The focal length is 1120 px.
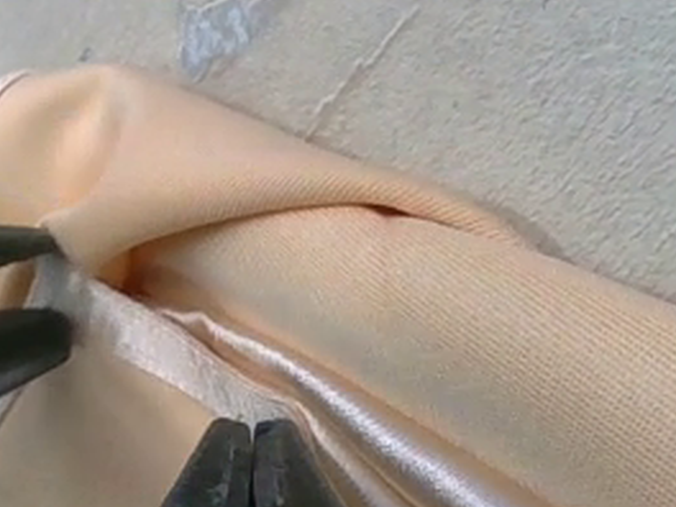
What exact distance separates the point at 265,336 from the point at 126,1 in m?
0.080

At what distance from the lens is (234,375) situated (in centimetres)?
15.2

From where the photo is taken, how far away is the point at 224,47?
179mm

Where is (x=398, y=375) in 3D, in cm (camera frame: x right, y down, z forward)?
(0.7, 1.5, 13.3)

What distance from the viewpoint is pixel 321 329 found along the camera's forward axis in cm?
14.2

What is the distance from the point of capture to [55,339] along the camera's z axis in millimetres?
170

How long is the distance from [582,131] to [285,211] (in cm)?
4.2

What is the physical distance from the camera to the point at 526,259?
12.5cm

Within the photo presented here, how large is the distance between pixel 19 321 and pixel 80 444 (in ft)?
0.073

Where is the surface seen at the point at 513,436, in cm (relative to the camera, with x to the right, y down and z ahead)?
(1.9, 2.0, 12.1)

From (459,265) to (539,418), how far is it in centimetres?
2.0

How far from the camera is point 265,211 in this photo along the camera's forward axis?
151mm

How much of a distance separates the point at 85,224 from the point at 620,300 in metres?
0.085

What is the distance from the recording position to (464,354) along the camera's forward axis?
0.125m

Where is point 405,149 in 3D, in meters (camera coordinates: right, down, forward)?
(0.008, -0.013, 0.147)

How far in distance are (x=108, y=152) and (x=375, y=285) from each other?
5.7 centimetres

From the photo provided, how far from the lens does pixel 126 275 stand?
0.172 metres

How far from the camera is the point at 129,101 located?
172mm
